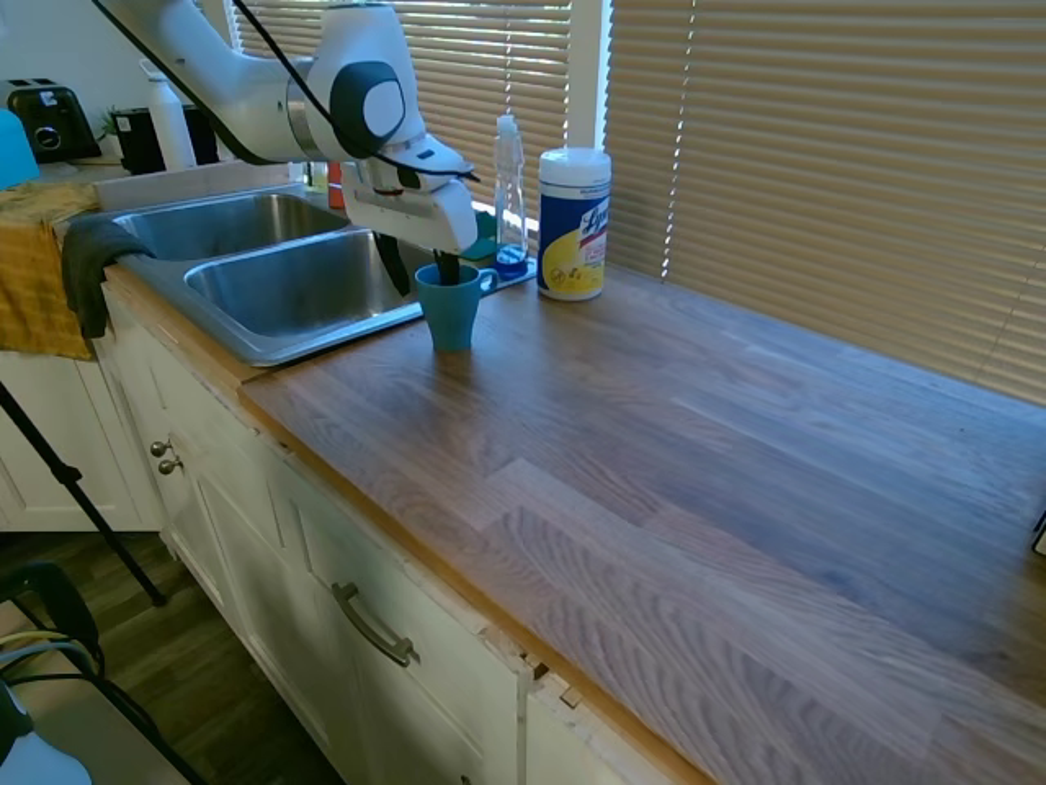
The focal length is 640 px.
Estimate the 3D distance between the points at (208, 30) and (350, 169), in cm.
23.4
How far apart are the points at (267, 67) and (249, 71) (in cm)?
1.9
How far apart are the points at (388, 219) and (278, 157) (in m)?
0.164
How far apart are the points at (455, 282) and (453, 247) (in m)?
0.079
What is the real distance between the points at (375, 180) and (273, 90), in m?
0.145
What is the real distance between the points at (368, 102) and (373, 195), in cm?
19.0
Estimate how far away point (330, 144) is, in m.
0.589
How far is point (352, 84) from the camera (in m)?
0.567
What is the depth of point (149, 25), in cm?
48.5
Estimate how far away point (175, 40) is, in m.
0.519
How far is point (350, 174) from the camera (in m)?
0.767
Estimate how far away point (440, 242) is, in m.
0.733
